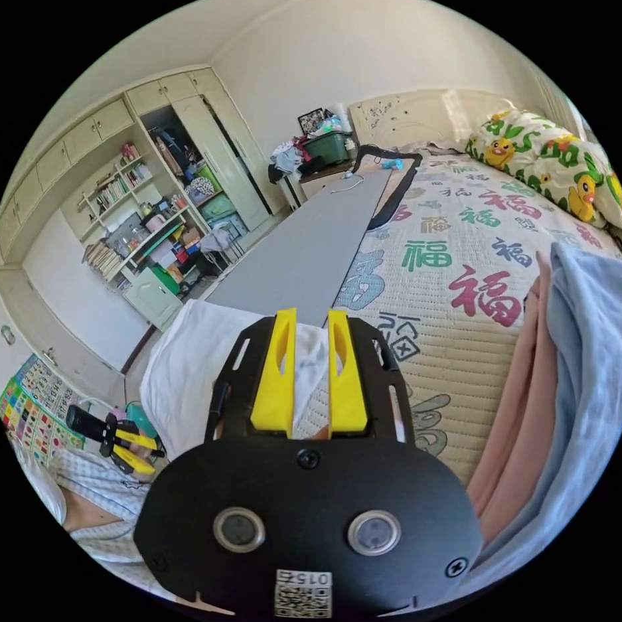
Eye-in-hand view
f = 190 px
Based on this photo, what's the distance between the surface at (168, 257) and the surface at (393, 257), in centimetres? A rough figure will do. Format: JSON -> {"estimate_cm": 226}
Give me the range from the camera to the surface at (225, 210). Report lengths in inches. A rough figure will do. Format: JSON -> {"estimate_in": 73}
